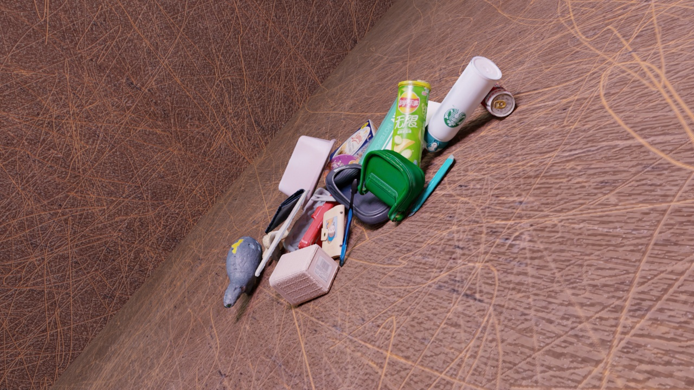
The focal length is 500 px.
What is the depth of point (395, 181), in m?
0.969
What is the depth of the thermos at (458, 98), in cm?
103.0
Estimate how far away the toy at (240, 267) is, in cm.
138.6
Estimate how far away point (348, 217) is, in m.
1.051
